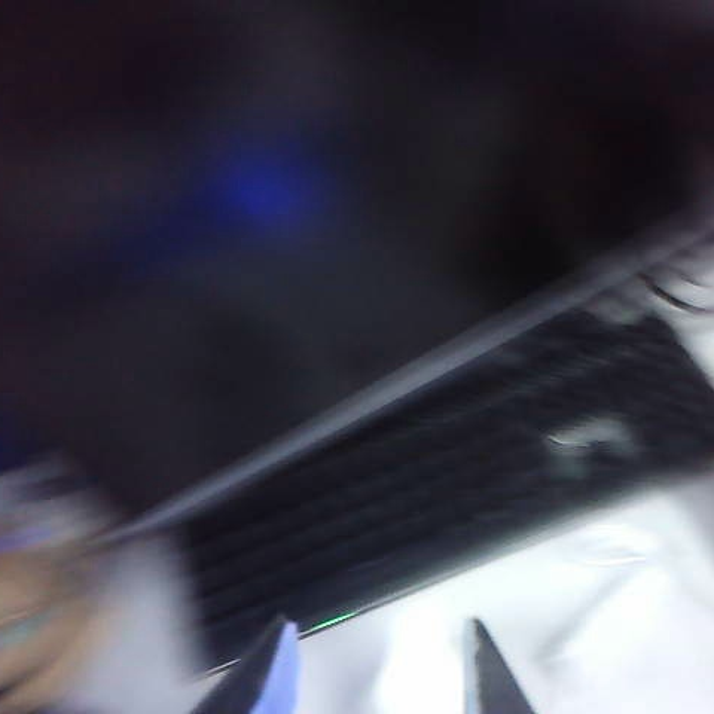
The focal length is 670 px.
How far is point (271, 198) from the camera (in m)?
0.296
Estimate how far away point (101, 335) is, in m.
0.298
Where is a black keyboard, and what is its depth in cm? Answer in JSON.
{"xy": [585, 408], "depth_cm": 52.6}
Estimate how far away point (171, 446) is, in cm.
36.3
